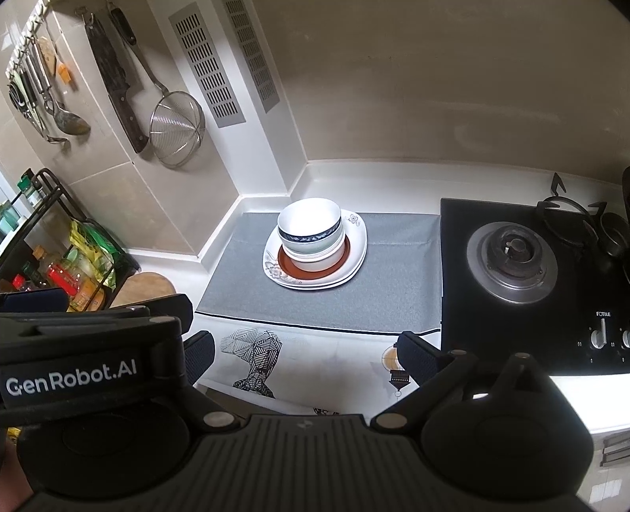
Q: Is it the spot at [167, 202] or the spot at [346, 389] that's closer to the camera?
A: the spot at [346, 389]
Q: How far from the camera would you say the spot at [162, 350] is, in cm?
A: ~6.9 cm
Q: The spot at [479, 76] and the plates seen at [356, 244]: distance, in cm?
A: ~45.9 cm
